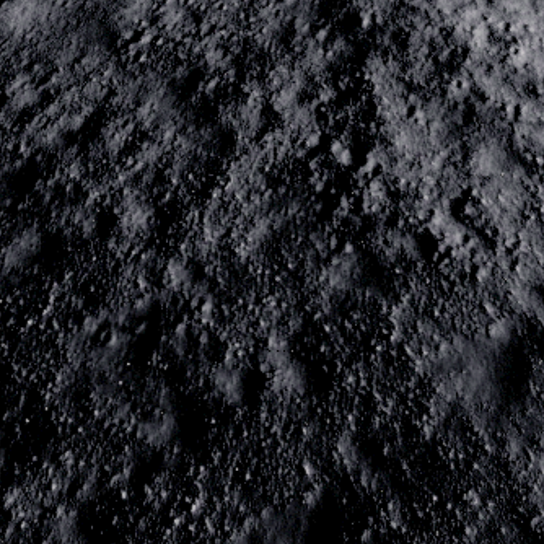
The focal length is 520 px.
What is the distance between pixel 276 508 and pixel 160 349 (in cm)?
302

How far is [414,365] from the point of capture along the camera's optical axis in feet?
28.6

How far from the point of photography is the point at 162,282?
355 inches

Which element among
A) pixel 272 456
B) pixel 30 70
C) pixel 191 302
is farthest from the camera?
pixel 30 70

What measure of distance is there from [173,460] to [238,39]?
9551 mm

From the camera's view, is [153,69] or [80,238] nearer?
[80,238]

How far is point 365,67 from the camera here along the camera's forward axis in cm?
1246

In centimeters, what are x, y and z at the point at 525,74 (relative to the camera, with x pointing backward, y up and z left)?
(-1291, 425, -534)

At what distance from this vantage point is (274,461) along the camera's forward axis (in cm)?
766

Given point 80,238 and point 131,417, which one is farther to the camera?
point 80,238

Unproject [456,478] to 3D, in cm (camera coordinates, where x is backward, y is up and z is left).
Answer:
(-784, -298, -256)

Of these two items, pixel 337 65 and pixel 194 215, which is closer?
pixel 194 215

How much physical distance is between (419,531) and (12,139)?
10140mm

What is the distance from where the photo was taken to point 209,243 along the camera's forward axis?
9523 millimetres

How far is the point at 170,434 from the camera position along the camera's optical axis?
7.70 meters

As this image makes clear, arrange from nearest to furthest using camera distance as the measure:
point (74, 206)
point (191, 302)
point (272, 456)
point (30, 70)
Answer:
point (272, 456) < point (191, 302) < point (74, 206) < point (30, 70)

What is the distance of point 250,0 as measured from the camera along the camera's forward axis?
13.3 metres

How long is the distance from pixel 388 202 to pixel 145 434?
20.2ft

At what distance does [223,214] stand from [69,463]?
17.0 ft

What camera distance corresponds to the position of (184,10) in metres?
12.8

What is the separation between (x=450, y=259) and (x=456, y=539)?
4.61 meters

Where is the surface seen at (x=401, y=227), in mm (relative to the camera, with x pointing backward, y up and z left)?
(-10149, 770, -2243)

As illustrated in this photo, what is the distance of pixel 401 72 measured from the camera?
12.5m
